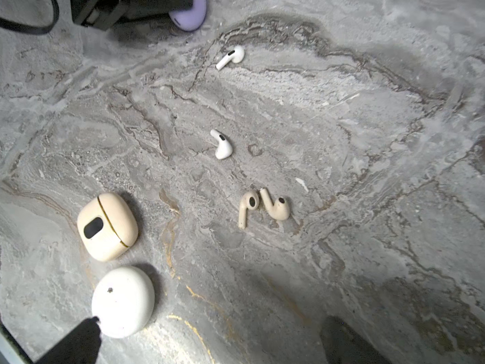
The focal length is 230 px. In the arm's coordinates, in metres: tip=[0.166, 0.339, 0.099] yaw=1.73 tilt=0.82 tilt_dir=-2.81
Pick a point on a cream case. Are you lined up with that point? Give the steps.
Cream case: pixel (107, 227)
Where the gripper would land if it went straight down: (229, 309)
Offset right in the picture ≈ -0.097 m
Offset up in the picture ≈ 0.060 m
Picture right, in the arm's axes = (cos(yaw), sin(yaw)) = (cos(1.73), sin(1.73)) = (-0.159, 0.987)
Picture up, in the arm's axes = (-sin(yaw), cos(yaw)) = (-0.987, -0.159)
Move = offset right · picture right + offset up · picture up = -0.097 · (-0.159, 0.987) + 0.060 · (-0.987, -0.159) = (-0.044, -0.105) m
Goal = tip + move = (0.166, 0.339) + (-0.044, -0.105) = (0.122, 0.234) m
Distance to move = √((-0.044)² + (-0.105)²) = 0.114 m
Lined up (within 0.02 m)? 0.114 ≥ 0.02, so no
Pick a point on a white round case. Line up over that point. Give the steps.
White round case: pixel (123, 301)
Where the gripper would land if it went straight down: (229, 309)
Offset right in the picture ≈ -0.078 m
Offset up in the picture ≈ 0.006 m
Picture right, in the arm's axes = (cos(yaw), sin(yaw)) = (cos(1.73), sin(1.73)) = (-0.159, 0.987)
Picture up, in the arm's axes = (-sin(yaw), cos(yaw)) = (-0.987, -0.159)
Move = offset right · picture right + offset up · picture up = -0.078 · (-0.159, 0.987) + 0.006 · (-0.987, -0.159) = (0.006, -0.078) m
Goal = tip + move = (0.166, 0.339) + (0.006, -0.078) = (0.172, 0.261) m
Distance to move = √(0.006² + (-0.078)²) = 0.078 m
Lined up already (within 0.02 m)? 0.078 ≥ 0.02, so no
